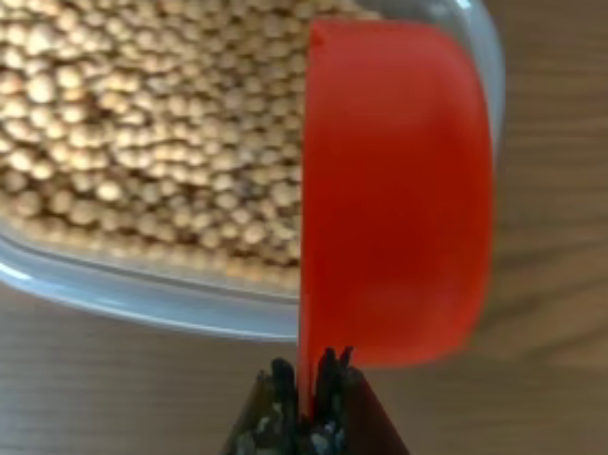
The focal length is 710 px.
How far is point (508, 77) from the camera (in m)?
0.310
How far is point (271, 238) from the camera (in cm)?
22.0
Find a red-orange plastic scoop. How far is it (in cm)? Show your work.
Pixel: (395, 166)
Edge pixels: (302, 206), (490, 210)
Apparent size = √((490 − 302)² + (210 − 206)²) = 188 px
Physical size ≈ 3.0 cm
Distance from the camera = focal length × physical size / apparent size = 710 × 3.0 / 188 = 11.3 cm
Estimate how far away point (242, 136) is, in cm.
21.9
